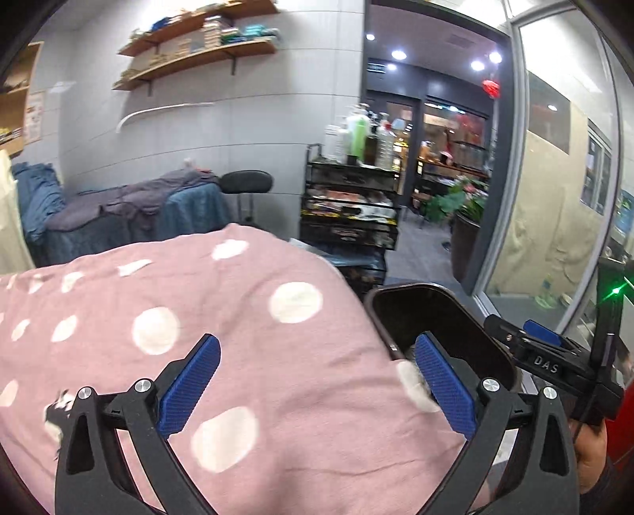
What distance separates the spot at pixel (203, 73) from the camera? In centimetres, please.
101.8 centimetres.
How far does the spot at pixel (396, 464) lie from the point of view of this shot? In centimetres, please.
12.7 centimetres.
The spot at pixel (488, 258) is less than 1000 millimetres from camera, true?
No.
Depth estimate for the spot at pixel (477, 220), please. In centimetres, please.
180.4 centimetres.
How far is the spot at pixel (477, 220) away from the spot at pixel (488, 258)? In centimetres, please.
60.1 centimetres.
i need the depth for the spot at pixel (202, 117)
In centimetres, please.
116.9 centimetres.
